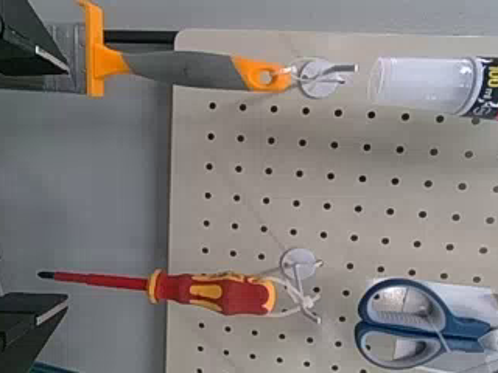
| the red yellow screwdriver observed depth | 25.4 cm |
